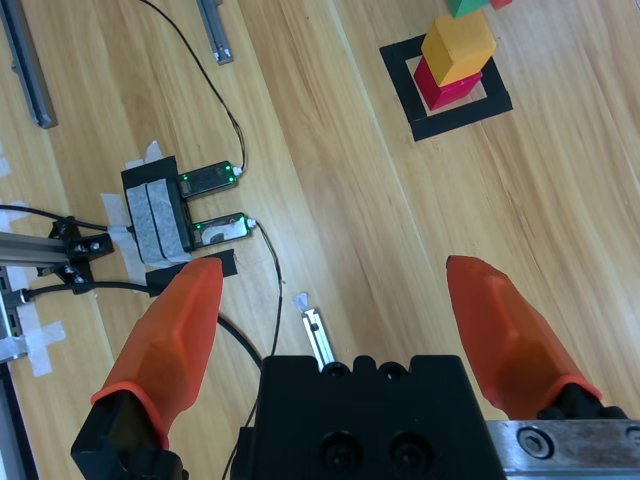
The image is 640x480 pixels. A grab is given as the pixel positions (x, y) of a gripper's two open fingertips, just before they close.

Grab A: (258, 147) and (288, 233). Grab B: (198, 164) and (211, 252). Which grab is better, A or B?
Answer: B

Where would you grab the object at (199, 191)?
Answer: [[182, 168], [207, 256]]

